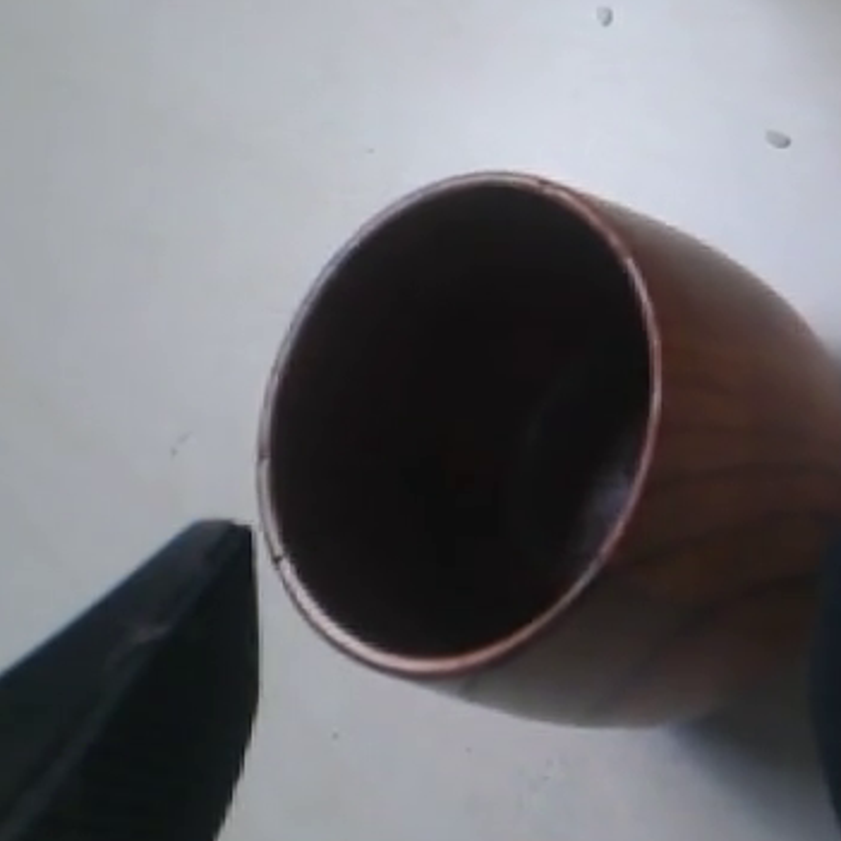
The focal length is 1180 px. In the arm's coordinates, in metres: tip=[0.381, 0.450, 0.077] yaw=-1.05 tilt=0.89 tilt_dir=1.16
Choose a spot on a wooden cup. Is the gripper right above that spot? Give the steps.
Wooden cup: pixel (559, 449)
Spot straight below the gripper: (643, 614)
Offset right in the image ≈ -0.049 m
Offset up in the image ≈ 0.033 m
Image right, in the arm's axes = (cos(yaw), sin(yaw)) = (cos(-1.05), sin(-1.05)) = (0.498, -0.867)
Image up, in the arm's axes = (-sin(yaw), cos(yaw)) = (0.867, 0.498)
Move = offset right · image right + offset up · image up = -0.049 · (0.498, -0.867) + 0.033 · (0.867, 0.498) = (0.004, 0.059) m
Target = tip + move = (0.381, 0.450) + (0.004, 0.059) = (0.385, 0.509) m
Distance to move = √(0.004² + 0.059²) = 0.059 m
Lined up (within 0.02 m)? 0.059 ≥ 0.02, so no
